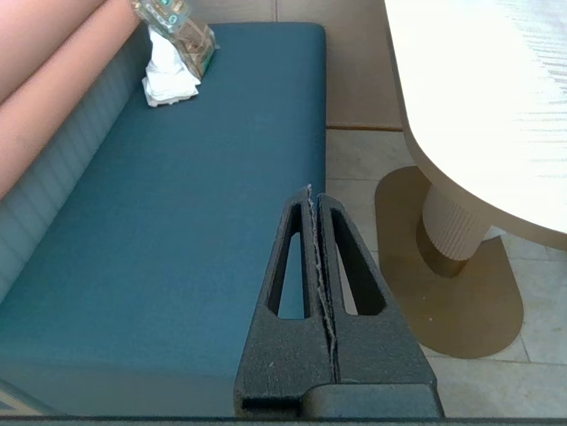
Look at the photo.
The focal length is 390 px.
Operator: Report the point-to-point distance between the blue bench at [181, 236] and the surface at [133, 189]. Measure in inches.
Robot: From the blue bench at [181, 236] to the surface at [133, 189] it is 6.6 inches.
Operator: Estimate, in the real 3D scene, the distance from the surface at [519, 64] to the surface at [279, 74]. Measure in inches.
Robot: distance from the surface at [519, 64] to the surface at [279, 74] is roughly 25.6 inches
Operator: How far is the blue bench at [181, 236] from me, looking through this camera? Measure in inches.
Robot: The range from the camera to the blue bench at [181, 236] is 26.1 inches.
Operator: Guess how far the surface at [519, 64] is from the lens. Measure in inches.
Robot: The distance between the lens and the surface at [519, 64] is 19.7 inches.
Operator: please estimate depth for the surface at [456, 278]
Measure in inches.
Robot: The image puts the surface at [456, 278] at a depth of 44.0 inches.
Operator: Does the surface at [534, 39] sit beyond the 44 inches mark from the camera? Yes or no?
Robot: no
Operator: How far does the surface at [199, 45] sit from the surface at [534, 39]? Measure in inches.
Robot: The real-world distance between the surface at [534, 39] and the surface at [199, 45] is approximately 31.4 inches.
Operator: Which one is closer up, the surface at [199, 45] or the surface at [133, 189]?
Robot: Out of the surface at [199, 45] and the surface at [133, 189], closest to the camera is the surface at [133, 189].
